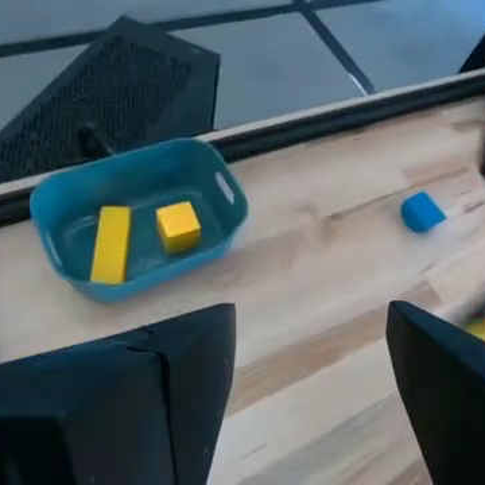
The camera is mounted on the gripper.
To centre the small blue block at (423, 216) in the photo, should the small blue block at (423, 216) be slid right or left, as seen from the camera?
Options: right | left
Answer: left
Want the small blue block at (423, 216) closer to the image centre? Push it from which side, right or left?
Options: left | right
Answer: right
